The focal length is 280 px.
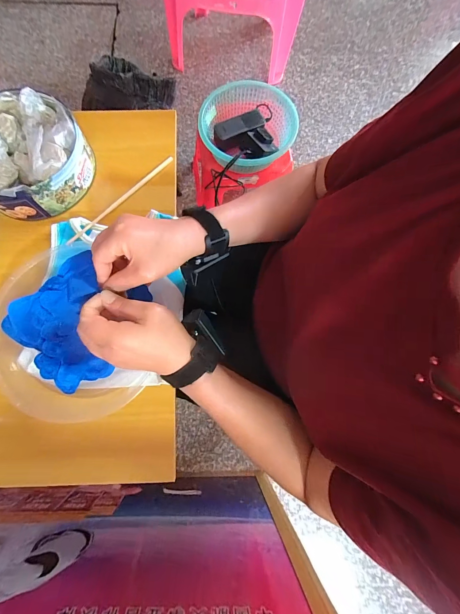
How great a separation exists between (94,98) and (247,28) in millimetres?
773

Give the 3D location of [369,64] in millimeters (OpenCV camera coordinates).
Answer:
(558, -983, 1080)

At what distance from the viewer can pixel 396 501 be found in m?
0.211

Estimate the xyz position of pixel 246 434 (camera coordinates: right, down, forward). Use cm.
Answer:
(1.6, 14.4, 34.5)

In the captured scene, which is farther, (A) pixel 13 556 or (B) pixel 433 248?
(A) pixel 13 556

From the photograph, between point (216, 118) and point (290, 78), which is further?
point (290, 78)

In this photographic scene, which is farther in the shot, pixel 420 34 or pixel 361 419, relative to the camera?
pixel 420 34

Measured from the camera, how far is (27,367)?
383 mm

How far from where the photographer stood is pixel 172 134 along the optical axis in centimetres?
46.4

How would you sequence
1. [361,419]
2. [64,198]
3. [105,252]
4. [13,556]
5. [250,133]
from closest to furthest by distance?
1. [361,419]
2. [105,252]
3. [64,198]
4. [13,556]
5. [250,133]

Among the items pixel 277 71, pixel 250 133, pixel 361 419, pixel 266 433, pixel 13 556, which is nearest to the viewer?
pixel 361 419

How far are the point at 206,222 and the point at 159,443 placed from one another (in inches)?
11.88

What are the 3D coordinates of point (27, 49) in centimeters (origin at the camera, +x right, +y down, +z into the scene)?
(-78.4, -99.3, 93.1)

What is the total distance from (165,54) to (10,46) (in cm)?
58.9

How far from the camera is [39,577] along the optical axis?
1.437 feet

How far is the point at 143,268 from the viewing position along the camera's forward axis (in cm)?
30.0

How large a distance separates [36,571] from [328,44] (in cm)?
174.3

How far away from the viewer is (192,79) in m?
1.007

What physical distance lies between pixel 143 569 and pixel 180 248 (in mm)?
502

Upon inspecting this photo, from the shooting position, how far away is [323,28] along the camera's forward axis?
3.578 ft

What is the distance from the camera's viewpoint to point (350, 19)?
3.594ft

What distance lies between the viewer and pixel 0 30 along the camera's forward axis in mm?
914

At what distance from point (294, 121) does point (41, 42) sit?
43.64 inches
